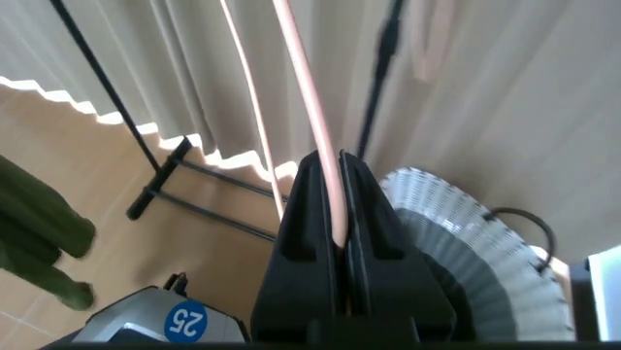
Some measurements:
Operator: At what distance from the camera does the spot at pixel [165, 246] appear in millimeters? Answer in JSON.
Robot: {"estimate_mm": 1108}
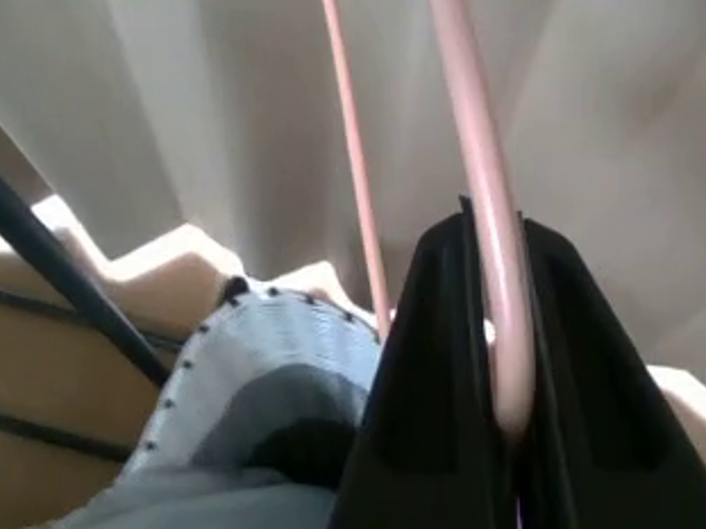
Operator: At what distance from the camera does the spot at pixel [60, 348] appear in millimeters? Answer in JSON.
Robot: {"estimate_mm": 1072}
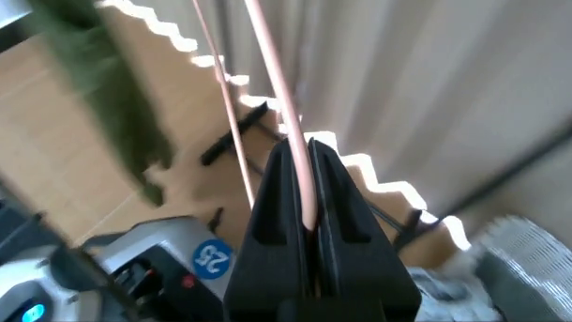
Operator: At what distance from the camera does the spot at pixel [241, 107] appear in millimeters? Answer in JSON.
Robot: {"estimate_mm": 1335}
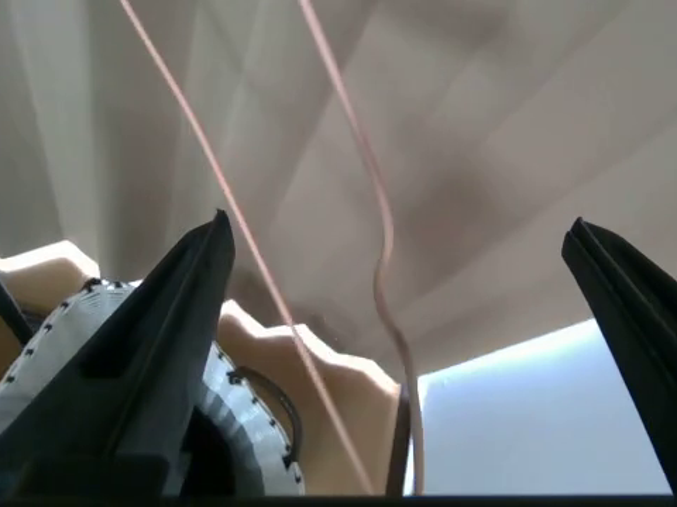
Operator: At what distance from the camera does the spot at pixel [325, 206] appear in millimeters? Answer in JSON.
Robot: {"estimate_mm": 622}
